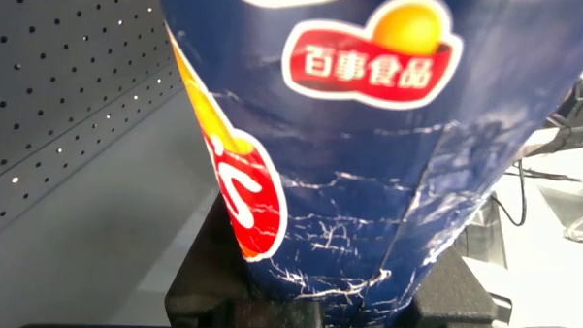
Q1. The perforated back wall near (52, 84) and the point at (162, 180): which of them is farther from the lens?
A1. The more distant is the point at (162, 180).

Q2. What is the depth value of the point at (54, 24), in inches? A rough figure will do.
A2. It's 11 inches away.

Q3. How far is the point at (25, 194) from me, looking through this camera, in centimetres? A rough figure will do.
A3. 32 centimetres, roughly.

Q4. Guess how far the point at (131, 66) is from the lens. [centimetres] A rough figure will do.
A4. Close to 39 centimetres.

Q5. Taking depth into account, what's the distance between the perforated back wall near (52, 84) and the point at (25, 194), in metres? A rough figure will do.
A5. About 0.12 metres apart.

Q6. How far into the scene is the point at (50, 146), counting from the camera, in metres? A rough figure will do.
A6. 0.33 metres, roughly.

